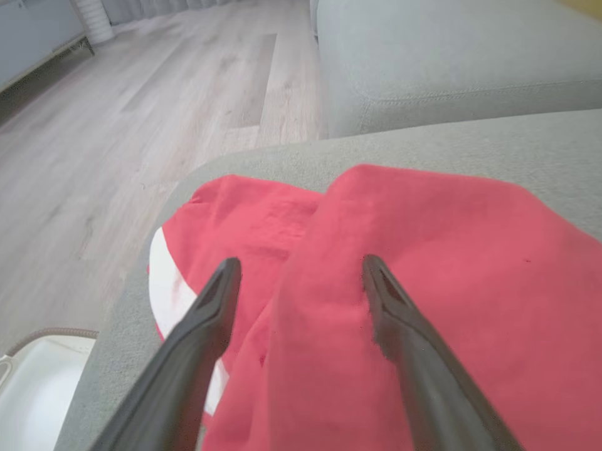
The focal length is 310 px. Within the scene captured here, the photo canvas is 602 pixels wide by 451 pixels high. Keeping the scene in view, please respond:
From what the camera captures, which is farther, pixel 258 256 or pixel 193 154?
pixel 193 154

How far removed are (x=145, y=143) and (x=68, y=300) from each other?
710mm

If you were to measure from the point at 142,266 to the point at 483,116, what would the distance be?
53.1 cm

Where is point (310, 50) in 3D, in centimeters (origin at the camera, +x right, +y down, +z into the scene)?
(5.4, -97.4, 172.8)

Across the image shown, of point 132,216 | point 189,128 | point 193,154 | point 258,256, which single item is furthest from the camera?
point 189,128

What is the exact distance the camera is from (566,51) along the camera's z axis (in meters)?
0.495

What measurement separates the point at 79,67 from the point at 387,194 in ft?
9.463

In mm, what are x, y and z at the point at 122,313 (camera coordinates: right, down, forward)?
(-151, 75, 252)

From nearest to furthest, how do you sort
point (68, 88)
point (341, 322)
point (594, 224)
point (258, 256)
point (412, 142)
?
point (341, 322) → point (258, 256) → point (594, 224) → point (412, 142) → point (68, 88)

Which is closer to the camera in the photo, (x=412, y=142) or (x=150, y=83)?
(x=412, y=142)

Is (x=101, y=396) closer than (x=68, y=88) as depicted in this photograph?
Yes

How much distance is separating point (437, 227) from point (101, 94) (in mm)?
2107

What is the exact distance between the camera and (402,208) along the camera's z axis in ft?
0.395

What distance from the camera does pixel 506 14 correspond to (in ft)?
1.999

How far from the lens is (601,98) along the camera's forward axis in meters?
0.470

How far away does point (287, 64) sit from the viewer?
1.611 m

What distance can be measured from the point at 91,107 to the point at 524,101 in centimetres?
188.3

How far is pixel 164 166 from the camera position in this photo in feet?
3.578

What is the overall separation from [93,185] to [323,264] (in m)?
1.233

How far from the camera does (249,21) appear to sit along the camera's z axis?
2368mm

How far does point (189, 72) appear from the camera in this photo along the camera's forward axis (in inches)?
68.80

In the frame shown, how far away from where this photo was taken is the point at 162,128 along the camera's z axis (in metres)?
1.302

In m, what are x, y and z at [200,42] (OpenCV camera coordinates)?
(-0.696, -1.279, 2.154)
